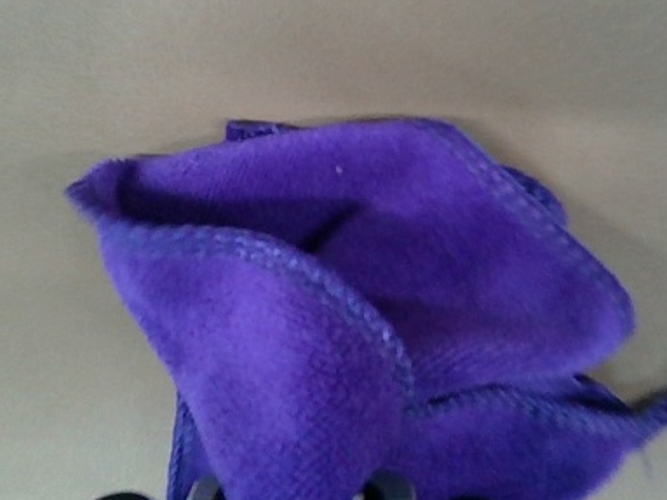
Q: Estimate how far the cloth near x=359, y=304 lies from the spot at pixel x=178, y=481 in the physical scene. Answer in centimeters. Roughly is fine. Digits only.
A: 11
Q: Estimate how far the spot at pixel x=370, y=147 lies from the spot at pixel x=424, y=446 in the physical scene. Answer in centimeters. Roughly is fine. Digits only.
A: 7
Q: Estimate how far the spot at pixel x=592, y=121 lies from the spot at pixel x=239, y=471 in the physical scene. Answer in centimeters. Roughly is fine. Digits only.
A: 11
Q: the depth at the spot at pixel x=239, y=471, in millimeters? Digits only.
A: 115
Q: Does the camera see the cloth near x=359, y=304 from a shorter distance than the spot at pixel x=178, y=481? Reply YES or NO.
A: YES.
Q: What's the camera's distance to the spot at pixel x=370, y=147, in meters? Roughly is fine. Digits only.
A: 0.15
